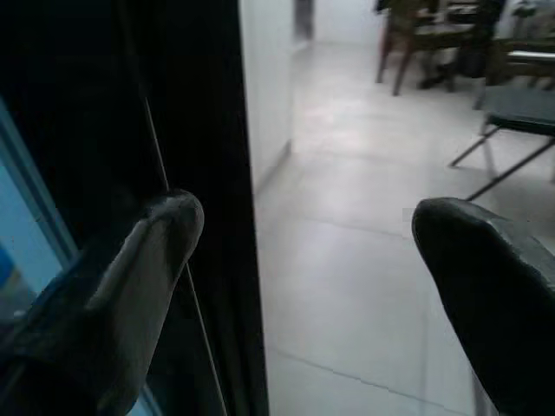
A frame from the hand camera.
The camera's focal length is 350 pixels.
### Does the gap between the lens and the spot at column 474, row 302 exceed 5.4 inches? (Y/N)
N

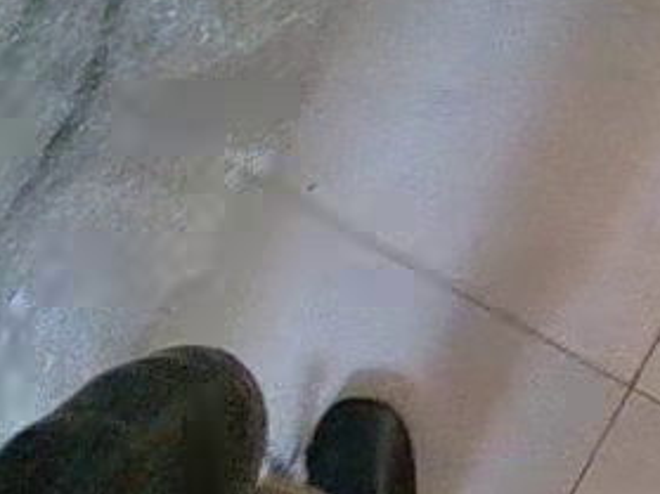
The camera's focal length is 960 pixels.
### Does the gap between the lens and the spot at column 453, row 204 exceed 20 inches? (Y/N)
Y

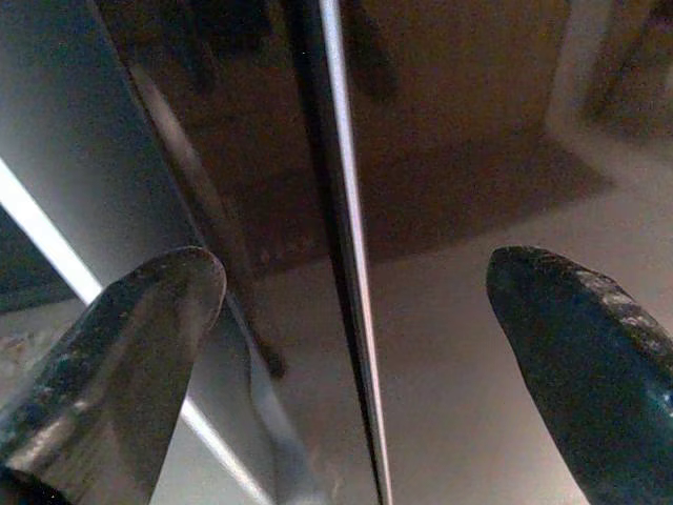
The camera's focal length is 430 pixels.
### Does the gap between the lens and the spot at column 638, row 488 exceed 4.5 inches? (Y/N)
N

